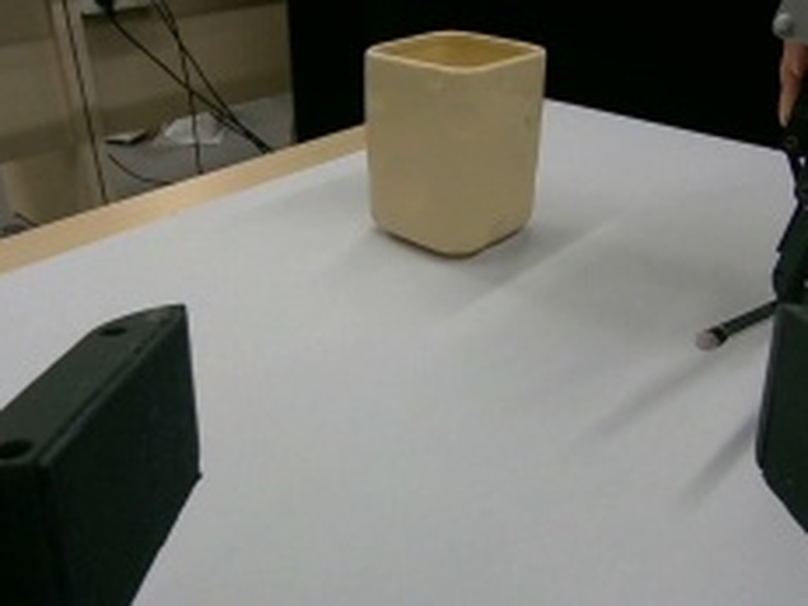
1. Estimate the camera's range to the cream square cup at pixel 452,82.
39.8 cm
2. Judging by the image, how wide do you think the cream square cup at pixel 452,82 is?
9.8 cm
